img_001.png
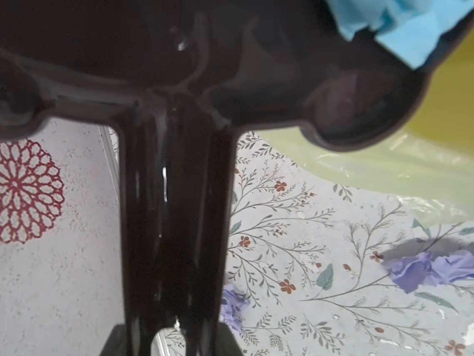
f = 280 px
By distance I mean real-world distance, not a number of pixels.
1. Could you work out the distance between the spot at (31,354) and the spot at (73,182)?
26.2 centimetres
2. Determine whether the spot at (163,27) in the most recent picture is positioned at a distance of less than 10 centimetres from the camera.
yep
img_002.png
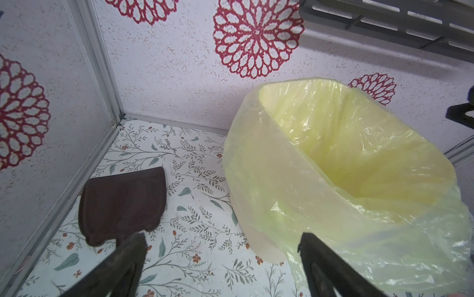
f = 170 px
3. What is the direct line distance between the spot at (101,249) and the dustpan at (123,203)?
8.2 centimetres
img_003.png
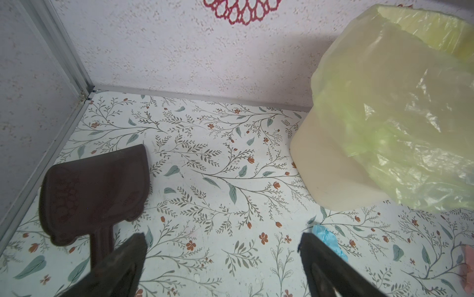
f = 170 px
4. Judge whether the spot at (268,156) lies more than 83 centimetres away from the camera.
nope
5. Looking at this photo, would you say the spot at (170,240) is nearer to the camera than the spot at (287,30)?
yep
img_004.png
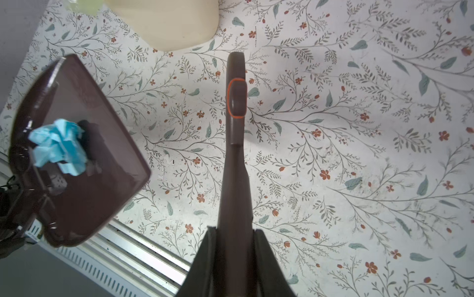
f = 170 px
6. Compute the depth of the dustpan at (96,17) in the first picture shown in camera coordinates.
5.8 centimetres
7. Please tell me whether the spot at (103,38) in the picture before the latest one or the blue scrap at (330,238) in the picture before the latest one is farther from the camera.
the spot at (103,38) in the picture before the latest one
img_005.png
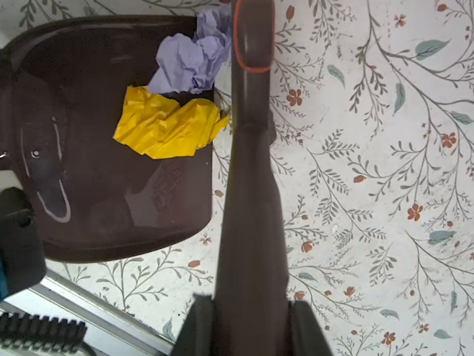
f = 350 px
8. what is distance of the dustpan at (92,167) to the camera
24.2 centimetres
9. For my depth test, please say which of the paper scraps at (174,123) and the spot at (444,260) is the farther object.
the spot at (444,260)
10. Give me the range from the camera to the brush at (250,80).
13.6 centimetres
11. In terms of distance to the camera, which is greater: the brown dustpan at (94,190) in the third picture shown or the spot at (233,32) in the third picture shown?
the spot at (233,32) in the third picture shown
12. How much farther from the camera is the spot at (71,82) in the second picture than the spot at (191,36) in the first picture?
31.6 centimetres
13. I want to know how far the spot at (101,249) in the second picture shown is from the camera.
30.7 centimetres
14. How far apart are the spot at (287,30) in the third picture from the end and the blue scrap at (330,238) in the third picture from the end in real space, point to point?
41.4 centimetres
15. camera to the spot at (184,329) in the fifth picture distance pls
8.6 centimetres
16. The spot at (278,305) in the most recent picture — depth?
9.0 centimetres
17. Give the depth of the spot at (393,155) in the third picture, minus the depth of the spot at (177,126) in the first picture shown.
11.2 centimetres
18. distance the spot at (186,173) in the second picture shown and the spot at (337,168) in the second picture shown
33.5 centimetres
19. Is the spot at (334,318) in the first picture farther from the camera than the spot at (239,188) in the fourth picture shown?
yep
